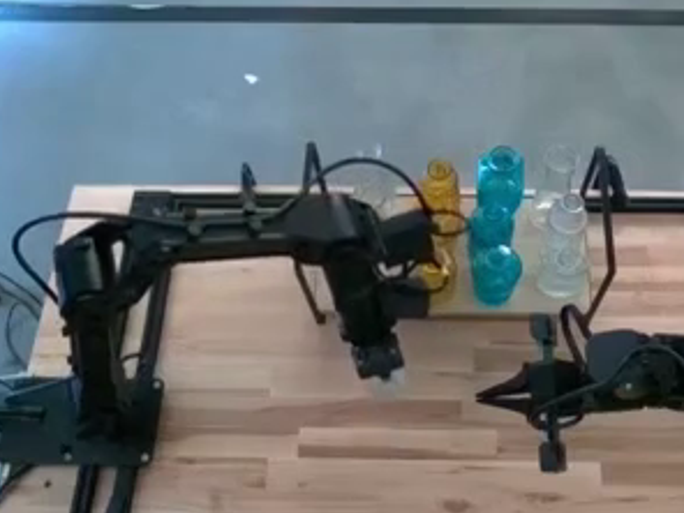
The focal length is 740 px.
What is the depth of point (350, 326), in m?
0.894
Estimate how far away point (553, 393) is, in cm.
76.9
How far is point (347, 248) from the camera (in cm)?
77.2
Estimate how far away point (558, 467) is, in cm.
81.0
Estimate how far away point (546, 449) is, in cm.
81.4
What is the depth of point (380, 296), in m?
0.874
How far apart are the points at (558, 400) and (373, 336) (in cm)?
24.1
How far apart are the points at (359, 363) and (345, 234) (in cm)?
15.7
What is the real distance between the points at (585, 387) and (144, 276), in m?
0.474
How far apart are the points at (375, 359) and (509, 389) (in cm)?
16.1
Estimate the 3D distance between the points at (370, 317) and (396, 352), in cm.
6.4
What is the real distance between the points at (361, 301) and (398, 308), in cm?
4.8
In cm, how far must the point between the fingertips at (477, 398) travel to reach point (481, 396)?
1.0
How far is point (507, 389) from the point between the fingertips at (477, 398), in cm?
4.3
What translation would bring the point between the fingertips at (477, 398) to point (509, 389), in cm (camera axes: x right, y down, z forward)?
3.6, -1.4, -2.6
